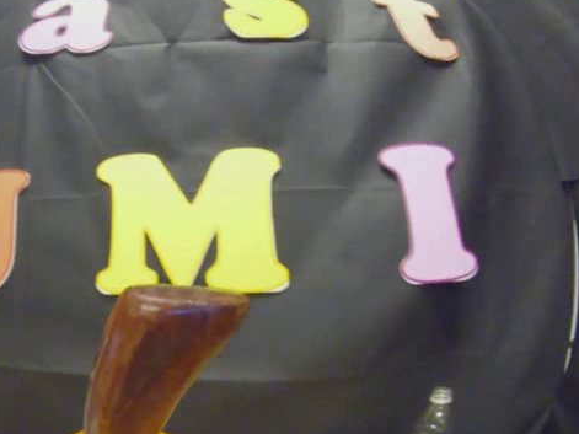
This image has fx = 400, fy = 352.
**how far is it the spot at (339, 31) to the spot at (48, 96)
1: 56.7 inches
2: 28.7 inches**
2

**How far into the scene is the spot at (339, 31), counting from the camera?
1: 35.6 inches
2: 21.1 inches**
1

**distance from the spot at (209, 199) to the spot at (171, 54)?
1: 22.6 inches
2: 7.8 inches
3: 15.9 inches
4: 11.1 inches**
3

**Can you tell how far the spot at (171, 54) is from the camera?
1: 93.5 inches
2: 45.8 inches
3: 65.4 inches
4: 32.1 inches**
4

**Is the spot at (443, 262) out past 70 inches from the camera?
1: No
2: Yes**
1

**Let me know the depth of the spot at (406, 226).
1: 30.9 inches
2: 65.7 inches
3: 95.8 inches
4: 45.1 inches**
1

